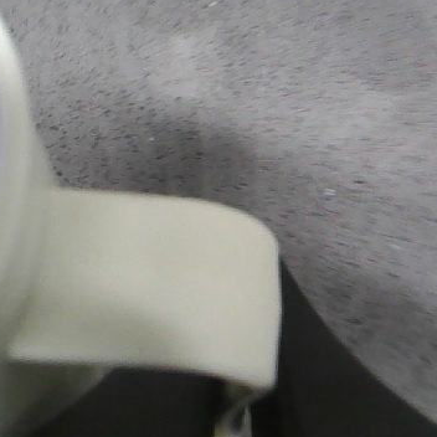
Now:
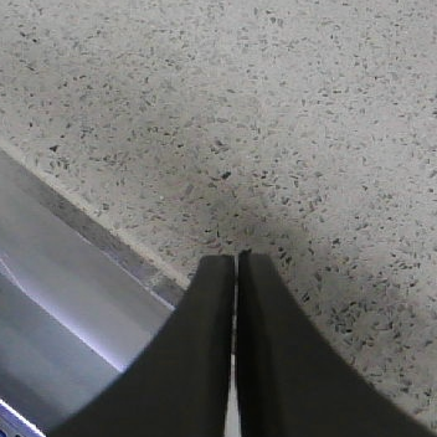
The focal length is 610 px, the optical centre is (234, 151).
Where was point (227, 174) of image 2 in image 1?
out of view
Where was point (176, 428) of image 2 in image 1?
on the gripper
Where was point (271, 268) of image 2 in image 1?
on the gripper
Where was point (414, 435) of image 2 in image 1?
on the gripper
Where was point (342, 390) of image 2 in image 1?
on the gripper
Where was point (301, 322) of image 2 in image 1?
on the gripper
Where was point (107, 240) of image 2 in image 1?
out of view
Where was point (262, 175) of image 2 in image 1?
out of view
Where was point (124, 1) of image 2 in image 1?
out of view
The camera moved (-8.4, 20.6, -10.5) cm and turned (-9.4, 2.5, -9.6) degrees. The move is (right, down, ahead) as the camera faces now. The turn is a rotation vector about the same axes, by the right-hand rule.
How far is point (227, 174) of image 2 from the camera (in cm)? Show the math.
Match in image 1: out of view, so can't triangulate
Estimated depth ≈ 23.5 cm
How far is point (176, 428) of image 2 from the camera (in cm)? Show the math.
Match in image 1: it moves with the camera, so can't triangulate
Estimated depth ≈ 6.2 cm
